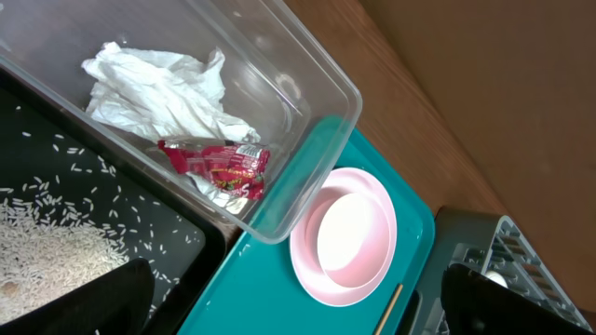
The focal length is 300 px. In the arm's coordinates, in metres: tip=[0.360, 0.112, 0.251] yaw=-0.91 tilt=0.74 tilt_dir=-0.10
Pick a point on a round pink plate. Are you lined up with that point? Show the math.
Round pink plate: pixel (348, 180)
Going straight down, the gripper lands at: (167, 211)
Gap right in the picture ≈ 0.233 m
Gap up in the picture ≈ 0.034 m
Picture right, in the arm's axes = (cos(yaw), sin(yaw)) = (cos(-0.91), sin(-0.91)) = (0.614, -0.790)
Picture up, in the arm's axes = (-sin(yaw), cos(yaw)) = (0.790, 0.614)
Move = gap right × picture right + gap up × picture up = 0.233 × (0.614, -0.790) + 0.034 × (0.790, 0.614) = (0.170, -0.163) m
Target = tip + move = (0.360, 0.112) + (0.170, -0.163) = (0.530, -0.051) m
Distance to move = √(0.170² + (-0.163)²) = 0.236 m
Lined up (within 0.02 m)? 0.236 ≥ 0.02, so no
